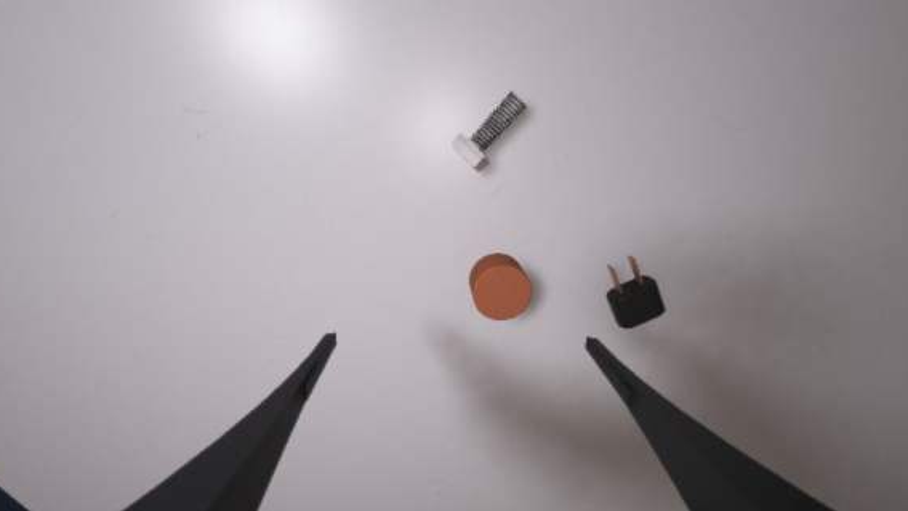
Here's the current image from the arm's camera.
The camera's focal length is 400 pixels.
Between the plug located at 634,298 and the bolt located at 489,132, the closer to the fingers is the bolt.
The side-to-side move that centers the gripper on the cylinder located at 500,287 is 2.5 cm to the right.
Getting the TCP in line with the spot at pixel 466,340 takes 0.9 cm to the right and 4.7 cm down.
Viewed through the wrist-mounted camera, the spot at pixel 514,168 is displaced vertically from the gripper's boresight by 6.1 cm up.
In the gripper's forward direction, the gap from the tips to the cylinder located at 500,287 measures 6.6 cm.
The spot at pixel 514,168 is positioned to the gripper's right.
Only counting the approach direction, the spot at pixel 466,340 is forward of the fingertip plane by 9.3 cm.
